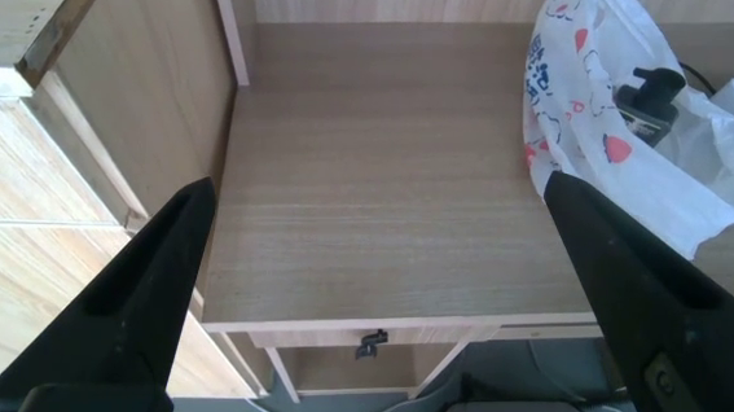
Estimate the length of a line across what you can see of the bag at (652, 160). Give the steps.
Actual size ≈ 28.1 cm
Endpoints: (532, 33), (720, 232)
Size in the image = √((720 - 532)² + (232 - 33)²) = 274 px
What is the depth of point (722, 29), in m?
0.657
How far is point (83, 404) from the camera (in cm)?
6.5
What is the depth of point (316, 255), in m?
0.429
